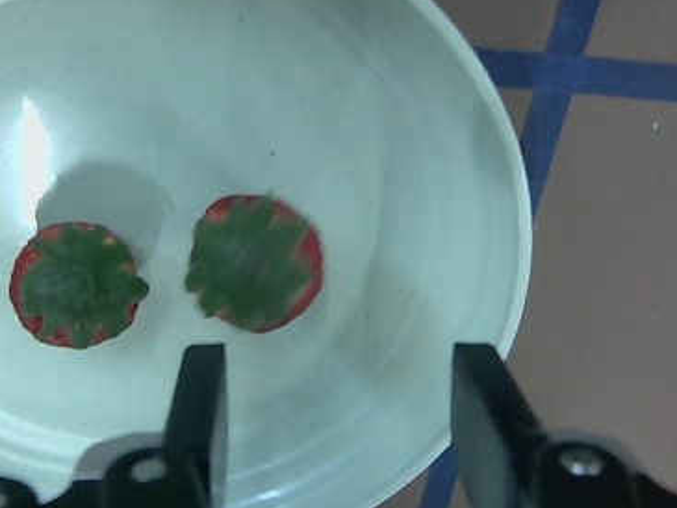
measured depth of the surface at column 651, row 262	25 cm
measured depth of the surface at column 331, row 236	22 cm
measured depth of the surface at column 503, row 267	21 cm
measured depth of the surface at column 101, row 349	23 cm
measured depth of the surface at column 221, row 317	23 cm
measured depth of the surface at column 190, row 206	21 cm
